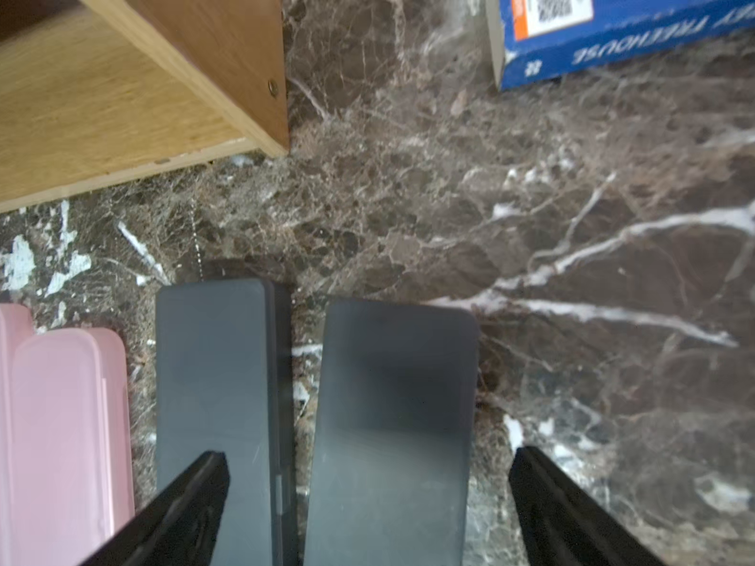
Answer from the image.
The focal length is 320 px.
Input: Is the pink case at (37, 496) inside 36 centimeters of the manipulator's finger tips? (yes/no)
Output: Yes.
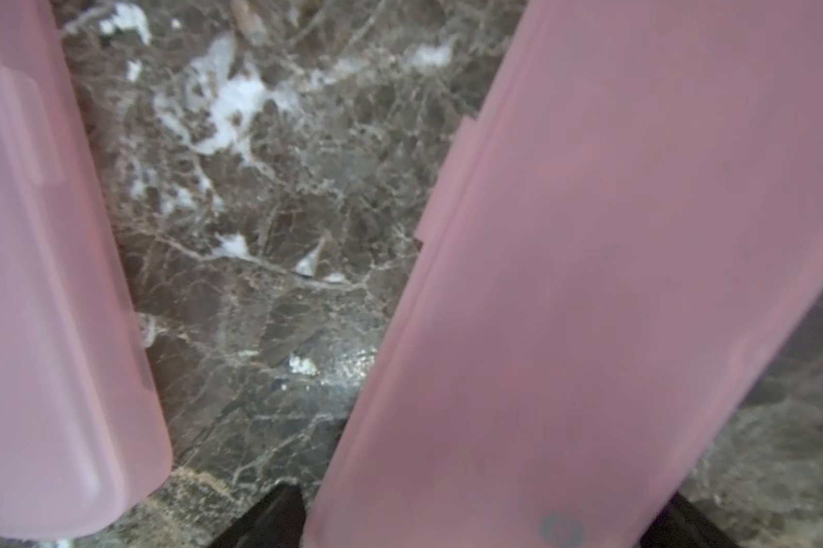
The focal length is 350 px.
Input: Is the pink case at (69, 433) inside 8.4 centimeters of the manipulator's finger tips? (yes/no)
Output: No.
